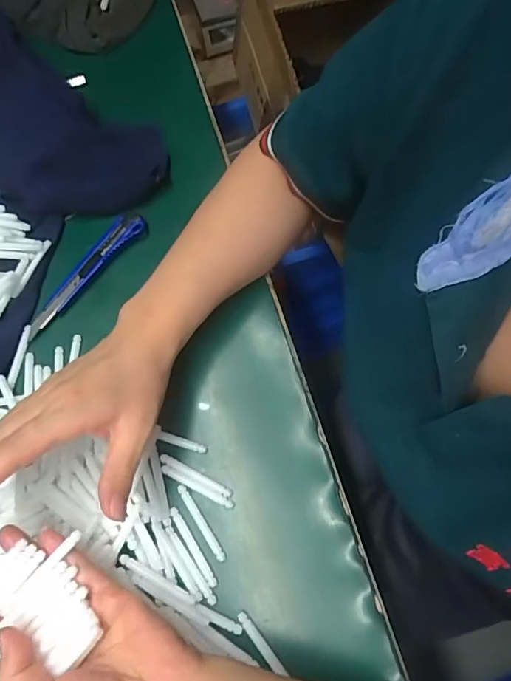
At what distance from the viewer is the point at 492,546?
247 millimetres

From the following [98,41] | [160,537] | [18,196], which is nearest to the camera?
[160,537]

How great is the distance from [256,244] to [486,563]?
24.9 centimetres

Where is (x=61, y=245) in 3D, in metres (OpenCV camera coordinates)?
(-0.168, -0.082, 0.418)

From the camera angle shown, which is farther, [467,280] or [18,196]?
[18,196]

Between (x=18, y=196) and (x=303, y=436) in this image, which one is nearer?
(x=303, y=436)

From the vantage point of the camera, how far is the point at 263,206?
0.359 meters

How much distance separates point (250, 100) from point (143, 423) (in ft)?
1.910

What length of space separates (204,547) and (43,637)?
0.107 m

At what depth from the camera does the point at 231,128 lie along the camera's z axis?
2.390 feet

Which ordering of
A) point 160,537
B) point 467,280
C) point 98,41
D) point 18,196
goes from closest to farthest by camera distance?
point 467,280, point 160,537, point 18,196, point 98,41

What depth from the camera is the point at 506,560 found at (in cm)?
24.4

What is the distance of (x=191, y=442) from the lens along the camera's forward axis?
1.170ft

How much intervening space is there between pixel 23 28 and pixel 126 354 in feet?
1.243

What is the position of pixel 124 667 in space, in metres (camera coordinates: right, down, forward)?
(-0.069, 0.172, 0.253)

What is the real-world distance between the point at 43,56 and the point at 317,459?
0.440 meters

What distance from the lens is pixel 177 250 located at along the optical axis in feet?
1.167

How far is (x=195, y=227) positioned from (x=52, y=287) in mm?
139

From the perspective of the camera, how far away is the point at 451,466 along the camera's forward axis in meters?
0.257

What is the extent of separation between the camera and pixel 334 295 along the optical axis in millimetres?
790

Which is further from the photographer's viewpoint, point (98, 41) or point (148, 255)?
point (98, 41)

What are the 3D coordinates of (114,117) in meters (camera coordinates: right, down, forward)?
(-0.135, -0.213, 0.459)

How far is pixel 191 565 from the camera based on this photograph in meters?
0.324
